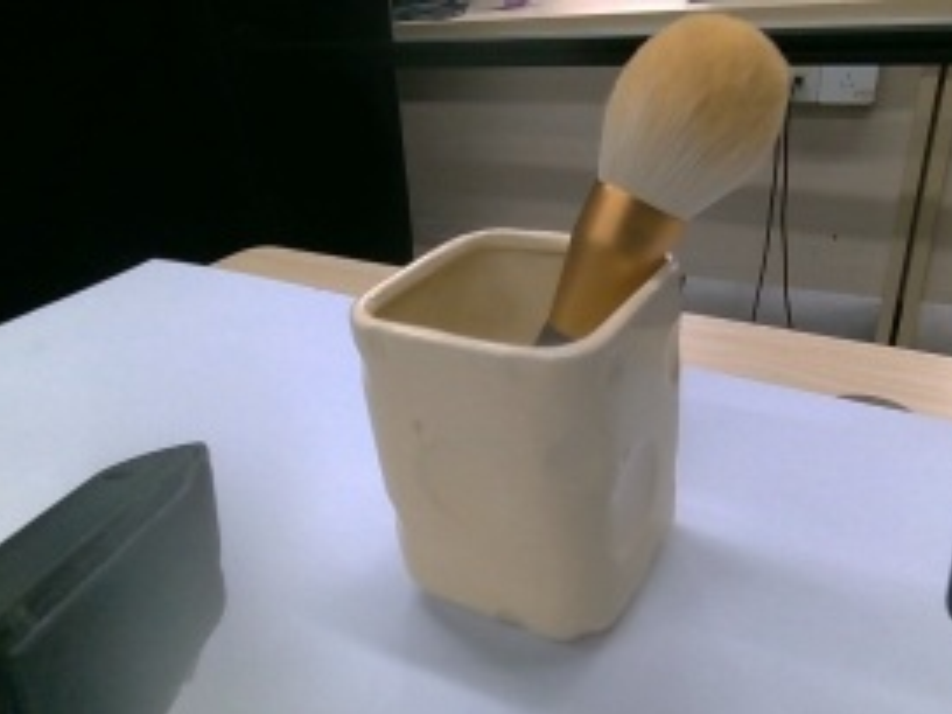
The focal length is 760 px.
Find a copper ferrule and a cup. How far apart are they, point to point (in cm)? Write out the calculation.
Copper ferrule: at (624, 236), depth ≈ 21.6 cm
Cup: at (526, 432), depth ≈ 19.7 cm
Gap across the image ≈ 6.2 cm
Depth gap = 21.6 − 19.7 = 1.9 cm
Total distance = √(gap across the image² + depth gap²) = √(6.2² + 1.9²) = 6.5 cm
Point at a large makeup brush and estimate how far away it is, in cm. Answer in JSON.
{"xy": [698, 103], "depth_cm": 19.5}
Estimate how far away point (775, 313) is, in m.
1.517
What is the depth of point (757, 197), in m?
1.404
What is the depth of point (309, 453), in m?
0.354
